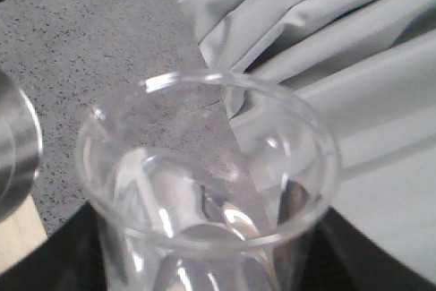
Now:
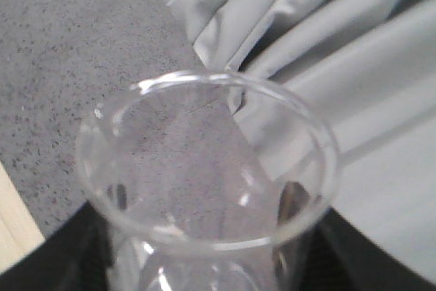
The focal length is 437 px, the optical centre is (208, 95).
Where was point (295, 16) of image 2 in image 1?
[305, 30]
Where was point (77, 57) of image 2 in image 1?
[88, 44]
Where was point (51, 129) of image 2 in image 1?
[57, 111]
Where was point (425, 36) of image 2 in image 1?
[429, 61]
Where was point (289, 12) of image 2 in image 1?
[299, 25]
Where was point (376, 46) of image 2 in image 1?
[380, 65]
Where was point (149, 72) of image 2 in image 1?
[155, 66]
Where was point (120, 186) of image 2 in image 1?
moved
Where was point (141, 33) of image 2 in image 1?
[150, 27]
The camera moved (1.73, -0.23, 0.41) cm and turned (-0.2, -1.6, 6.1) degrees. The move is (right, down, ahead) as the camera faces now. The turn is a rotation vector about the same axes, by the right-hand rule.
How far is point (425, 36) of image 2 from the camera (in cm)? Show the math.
In image 1: (429, 61)
Lens distortion: small
Corrected for the turn = (429, 61) rotated by (0.2, 1.6, -6.1) degrees = (440, 35)
Parallax in x = 440 - 425 = 15 px
Pixels from centre = 440 - 208 = 232 px
Depth = (focal length * move right - pixels from centre * move ahead) / parallax = (437 * 1.73 - 232 * 0.41) / 15 = (756.01 - 95.12) / 15 = 660.89 / 15 = 44.1 cm
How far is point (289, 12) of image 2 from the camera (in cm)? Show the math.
In image 1: (299, 25)
Lens distortion: small
Corrected for the turn = (299, 25) rotated by (0.2, 1.6, -6.1) degrees = (304, 13)
Parallax in x = 304 - 289 = 15 px
Pixels from centre = 304 - 208 = 96 px
Depth = (focal length * move right - pixels from centre * move ahead) / parallax = (437 * 1.73 - 96 * 0.41) / 15 = (756.01 - 39.36) / 15 = 716.65 / 15 = 47.8 cm
